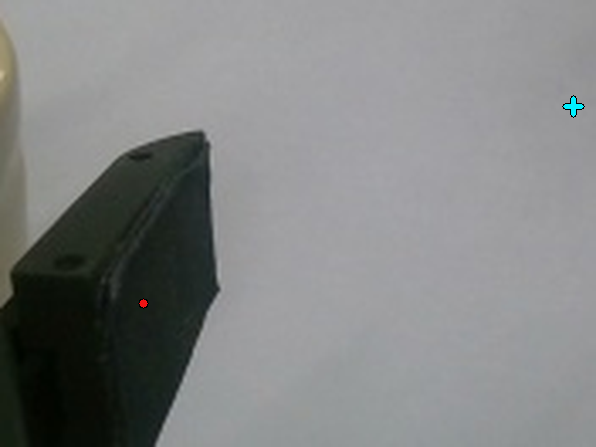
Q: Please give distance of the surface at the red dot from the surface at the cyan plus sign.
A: Around 26.8 cm.
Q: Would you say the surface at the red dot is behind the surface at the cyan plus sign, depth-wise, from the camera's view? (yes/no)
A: No.
